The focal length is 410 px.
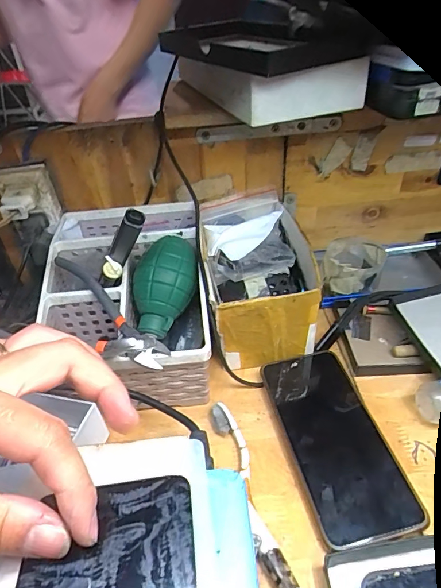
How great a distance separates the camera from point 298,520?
30.3 cm

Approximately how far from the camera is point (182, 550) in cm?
16.9

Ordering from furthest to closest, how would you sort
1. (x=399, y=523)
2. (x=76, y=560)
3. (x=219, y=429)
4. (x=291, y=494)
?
1. (x=219, y=429)
2. (x=291, y=494)
3. (x=399, y=523)
4. (x=76, y=560)

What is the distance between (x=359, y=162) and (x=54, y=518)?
1.415ft

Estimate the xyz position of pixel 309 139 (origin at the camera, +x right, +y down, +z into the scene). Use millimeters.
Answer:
(94, -163, 437)

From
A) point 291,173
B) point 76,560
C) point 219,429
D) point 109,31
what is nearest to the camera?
point 76,560

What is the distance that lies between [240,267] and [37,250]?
21.8 centimetres

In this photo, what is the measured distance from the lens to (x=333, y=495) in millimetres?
304

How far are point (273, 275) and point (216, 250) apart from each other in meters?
0.07

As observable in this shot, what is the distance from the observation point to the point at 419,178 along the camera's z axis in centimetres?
46.9

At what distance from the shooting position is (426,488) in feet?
1.02

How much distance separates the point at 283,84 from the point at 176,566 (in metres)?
0.31

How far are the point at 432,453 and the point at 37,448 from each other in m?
0.30

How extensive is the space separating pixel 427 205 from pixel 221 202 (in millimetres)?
246

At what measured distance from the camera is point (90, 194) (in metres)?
0.47

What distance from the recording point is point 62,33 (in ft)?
2.47

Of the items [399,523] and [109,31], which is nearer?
[399,523]

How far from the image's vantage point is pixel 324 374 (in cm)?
60.9

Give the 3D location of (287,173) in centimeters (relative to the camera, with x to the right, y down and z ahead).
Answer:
(7.7, -13.7, 47.0)

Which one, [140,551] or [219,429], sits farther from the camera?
[219,429]

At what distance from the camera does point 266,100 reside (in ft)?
1.04

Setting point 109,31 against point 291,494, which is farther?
point 109,31

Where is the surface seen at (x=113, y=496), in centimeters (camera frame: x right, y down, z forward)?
(-4.9, 9.2, 18.9)
